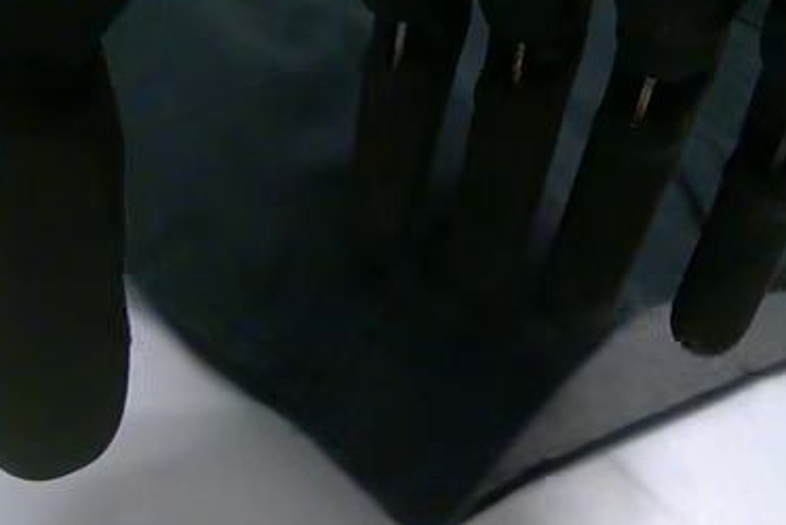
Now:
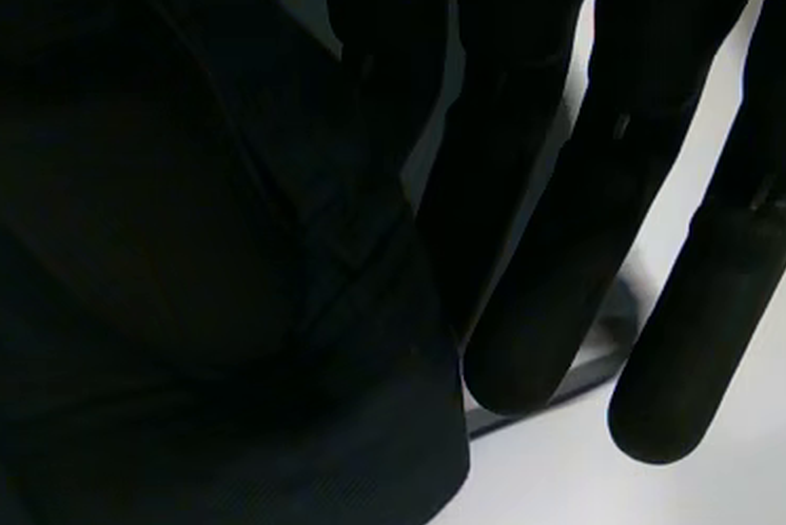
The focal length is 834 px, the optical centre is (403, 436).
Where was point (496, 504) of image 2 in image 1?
out of view
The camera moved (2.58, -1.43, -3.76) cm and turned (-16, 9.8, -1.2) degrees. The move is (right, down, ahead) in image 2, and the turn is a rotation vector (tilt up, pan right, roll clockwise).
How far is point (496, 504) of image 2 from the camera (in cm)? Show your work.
In image 1: out of view, so can't triangulate
Estimated depth ≈ 28.4 cm
